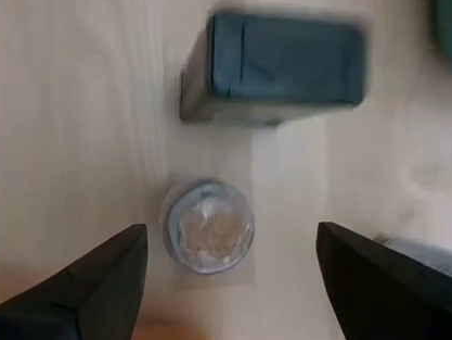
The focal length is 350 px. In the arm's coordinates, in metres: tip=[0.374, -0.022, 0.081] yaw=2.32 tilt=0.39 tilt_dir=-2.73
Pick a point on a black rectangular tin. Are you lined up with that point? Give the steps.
Black rectangular tin: at (285, 67)
Where the gripper would land: (215, 224)
Offset right in the image ≈ 0.019 m
Offset up in the image ≈ 0.054 m
Image right, in the arm's axes = (cos(yaw), sin(yaw)) = (cos(2.32), sin(2.32)) = (-0.681, 0.732)
Image up, in the arm's axes = (-sin(yaw), cos(yaw)) = (-0.732, -0.681)
Move = offset right * image right + offset up * image up = 0.019 * (-0.681, 0.732) + 0.054 * (-0.732, -0.681) = (-0.052, -0.023) m
Target = tip + move = (0.374, -0.022) + (-0.052, -0.023) = (0.322, -0.045) m
Distance to move = sqrt((-0.052)^2 + (-0.023)^2) = 0.057 m
Lined up (within 0.02 m)? 0.057 >= 0.02, so no
